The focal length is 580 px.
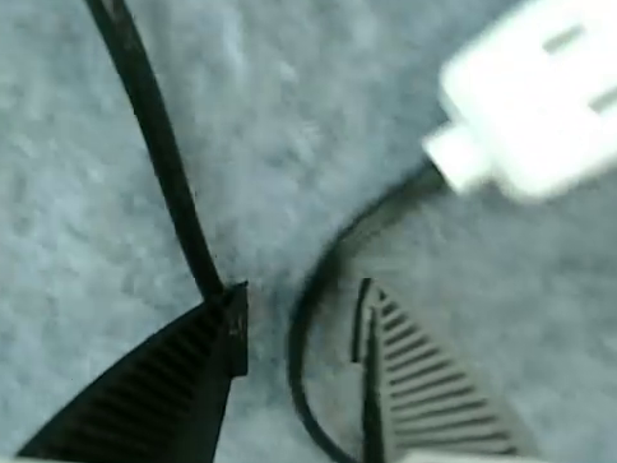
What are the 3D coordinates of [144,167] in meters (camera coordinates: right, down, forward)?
(-0.032, -0.012, 0.111)

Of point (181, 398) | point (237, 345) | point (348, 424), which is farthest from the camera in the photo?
point (348, 424)

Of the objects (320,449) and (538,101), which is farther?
(320,449)

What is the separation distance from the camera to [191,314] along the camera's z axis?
0.116m

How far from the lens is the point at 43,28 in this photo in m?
0.095

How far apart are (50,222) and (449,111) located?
8.2 cm

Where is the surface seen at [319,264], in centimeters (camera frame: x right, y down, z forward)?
(0.2, 0.7, 12.9)

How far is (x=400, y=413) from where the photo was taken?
9.0 centimetres

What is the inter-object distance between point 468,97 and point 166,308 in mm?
77

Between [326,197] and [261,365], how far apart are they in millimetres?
47

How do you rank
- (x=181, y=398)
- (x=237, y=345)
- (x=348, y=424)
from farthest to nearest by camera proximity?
(x=348, y=424) > (x=237, y=345) > (x=181, y=398)

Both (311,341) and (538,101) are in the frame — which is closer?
(538,101)

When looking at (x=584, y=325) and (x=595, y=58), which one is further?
(x=584, y=325)

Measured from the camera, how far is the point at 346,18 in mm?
102

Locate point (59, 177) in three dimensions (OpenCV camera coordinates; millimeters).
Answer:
(-49, -10, 110)

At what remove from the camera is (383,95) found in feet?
0.364

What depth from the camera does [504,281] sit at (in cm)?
14.0

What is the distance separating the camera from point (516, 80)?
0.329ft

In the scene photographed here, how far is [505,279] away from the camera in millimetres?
140

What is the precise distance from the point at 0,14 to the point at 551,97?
0.094 m

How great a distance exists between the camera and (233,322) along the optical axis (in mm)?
121

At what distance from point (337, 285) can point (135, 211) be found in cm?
4.8

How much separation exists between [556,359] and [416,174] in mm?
70
